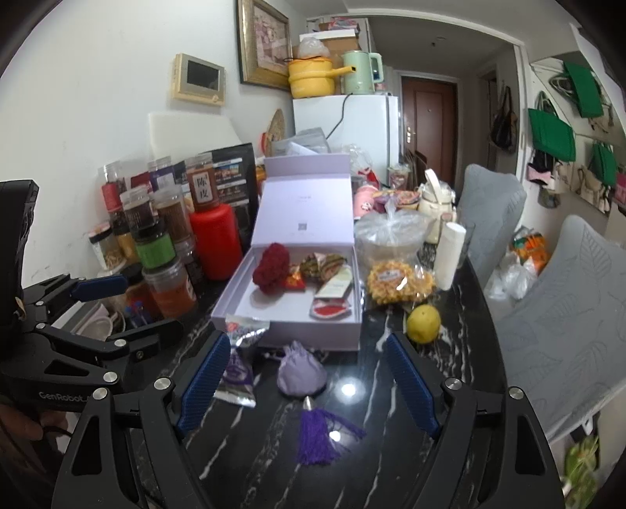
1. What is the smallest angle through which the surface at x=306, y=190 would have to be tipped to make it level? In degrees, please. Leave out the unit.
29
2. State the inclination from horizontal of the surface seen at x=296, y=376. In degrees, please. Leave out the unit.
28
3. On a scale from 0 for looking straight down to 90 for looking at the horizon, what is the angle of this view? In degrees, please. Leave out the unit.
60
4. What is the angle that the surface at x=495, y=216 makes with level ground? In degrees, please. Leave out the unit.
70
